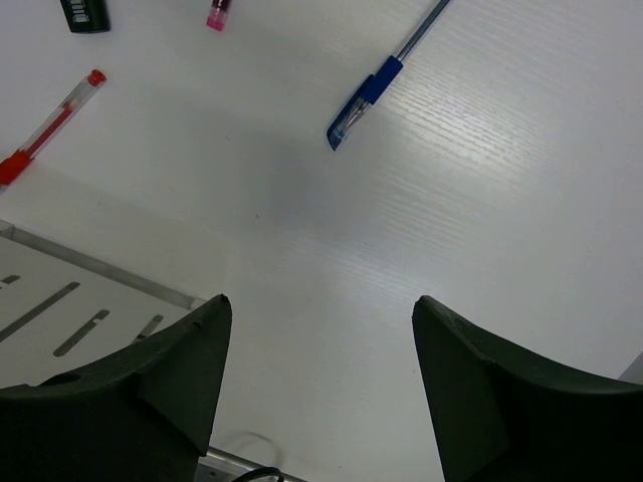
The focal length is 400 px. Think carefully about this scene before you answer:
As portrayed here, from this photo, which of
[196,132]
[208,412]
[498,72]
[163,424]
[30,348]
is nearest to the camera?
[163,424]

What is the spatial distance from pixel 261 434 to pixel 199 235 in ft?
0.655

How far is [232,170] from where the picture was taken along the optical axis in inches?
10.76

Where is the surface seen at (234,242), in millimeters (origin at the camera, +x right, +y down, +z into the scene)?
(-70, -2, 294)

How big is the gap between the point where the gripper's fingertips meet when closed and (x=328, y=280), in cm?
15.2

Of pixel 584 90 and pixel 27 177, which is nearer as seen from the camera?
pixel 584 90

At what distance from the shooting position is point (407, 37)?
23.5 centimetres

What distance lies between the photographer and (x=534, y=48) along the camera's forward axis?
0.763ft

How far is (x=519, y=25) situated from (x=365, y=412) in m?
0.310

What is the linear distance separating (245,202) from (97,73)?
0.123 meters

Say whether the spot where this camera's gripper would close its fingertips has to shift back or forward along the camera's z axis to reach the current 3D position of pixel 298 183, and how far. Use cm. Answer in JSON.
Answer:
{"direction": "forward", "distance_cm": 12.5}

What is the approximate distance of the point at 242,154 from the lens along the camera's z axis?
0.268 meters

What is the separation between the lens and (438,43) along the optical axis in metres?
0.235

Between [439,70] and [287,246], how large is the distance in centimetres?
15.5

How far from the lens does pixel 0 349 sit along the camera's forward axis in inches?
8.26

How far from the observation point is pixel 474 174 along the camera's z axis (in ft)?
0.863

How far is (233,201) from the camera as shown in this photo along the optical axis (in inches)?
11.09

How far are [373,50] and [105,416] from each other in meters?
0.237

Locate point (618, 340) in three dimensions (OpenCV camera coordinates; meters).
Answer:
(0.225, 0.074, 0.303)

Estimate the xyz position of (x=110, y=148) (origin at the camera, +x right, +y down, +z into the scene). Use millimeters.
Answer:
(-152, -68, 273)

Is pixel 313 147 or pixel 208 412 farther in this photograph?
pixel 313 147

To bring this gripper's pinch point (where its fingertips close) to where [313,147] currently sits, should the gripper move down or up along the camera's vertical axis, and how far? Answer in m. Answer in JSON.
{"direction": "up", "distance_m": 0.087}

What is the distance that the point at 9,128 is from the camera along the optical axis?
27.3cm

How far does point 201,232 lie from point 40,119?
131 millimetres

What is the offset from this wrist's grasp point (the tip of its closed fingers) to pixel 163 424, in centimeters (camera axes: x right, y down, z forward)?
(-3.4, 1.8, -6.2)

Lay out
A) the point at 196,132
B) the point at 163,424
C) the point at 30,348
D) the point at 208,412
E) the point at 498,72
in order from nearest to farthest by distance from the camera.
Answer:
the point at 163,424, the point at 208,412, the point at 30,348, the point at 498,72, the point at 196,132

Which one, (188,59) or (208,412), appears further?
(188,59)
